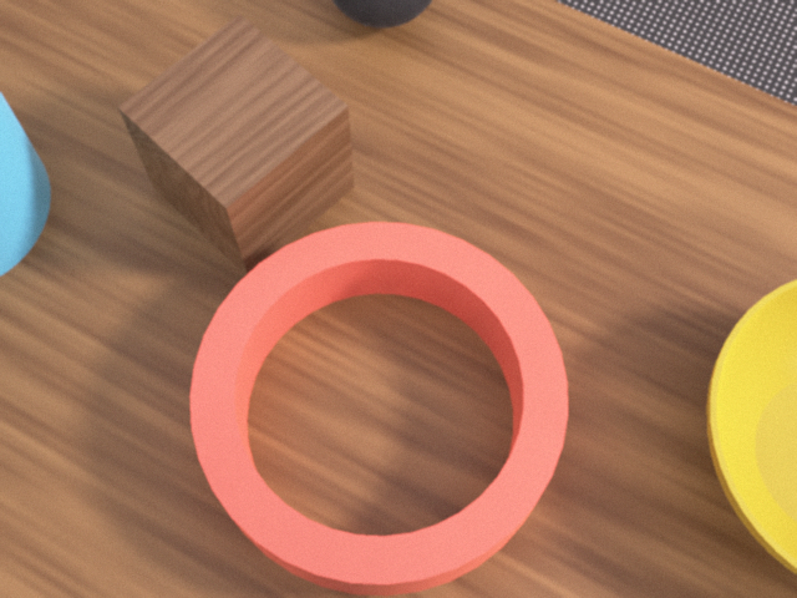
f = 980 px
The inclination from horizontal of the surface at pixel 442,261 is 0°.
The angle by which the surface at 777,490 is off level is 1°.
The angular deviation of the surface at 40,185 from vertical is 1°.
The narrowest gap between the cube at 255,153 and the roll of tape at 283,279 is 0.009 m.
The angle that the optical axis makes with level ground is 67°.
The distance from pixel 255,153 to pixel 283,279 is 0.035 m.
